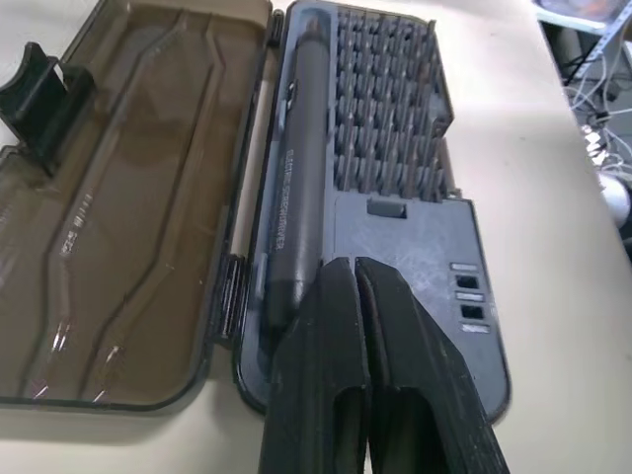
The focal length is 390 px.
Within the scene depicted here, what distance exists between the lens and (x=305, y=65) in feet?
0.513

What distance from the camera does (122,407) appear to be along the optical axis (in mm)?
102

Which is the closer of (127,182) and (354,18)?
(127,182)

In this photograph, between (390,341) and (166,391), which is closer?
(390,341)

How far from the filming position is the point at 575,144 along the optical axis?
0.672ft

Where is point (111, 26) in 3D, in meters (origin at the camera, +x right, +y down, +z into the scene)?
(-0.100, -0.104, 0.188)

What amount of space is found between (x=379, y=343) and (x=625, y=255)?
16.5 centimetres

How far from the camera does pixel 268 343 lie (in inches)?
4.06

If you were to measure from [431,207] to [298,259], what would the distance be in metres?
0.053

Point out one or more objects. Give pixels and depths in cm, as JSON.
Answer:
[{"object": "dark grey driver handle", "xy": [296, 178], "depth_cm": 12.4}]

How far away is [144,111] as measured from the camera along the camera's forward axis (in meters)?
0.162

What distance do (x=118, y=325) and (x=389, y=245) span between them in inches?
3.32

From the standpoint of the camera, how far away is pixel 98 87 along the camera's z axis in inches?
6.53

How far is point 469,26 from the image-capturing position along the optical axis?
0.827ft

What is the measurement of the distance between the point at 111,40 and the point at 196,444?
0.181m

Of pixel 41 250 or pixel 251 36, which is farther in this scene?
pixel 251 36

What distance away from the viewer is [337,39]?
0.573 feet

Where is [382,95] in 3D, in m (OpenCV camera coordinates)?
(0.028, -0.060, 0.161)
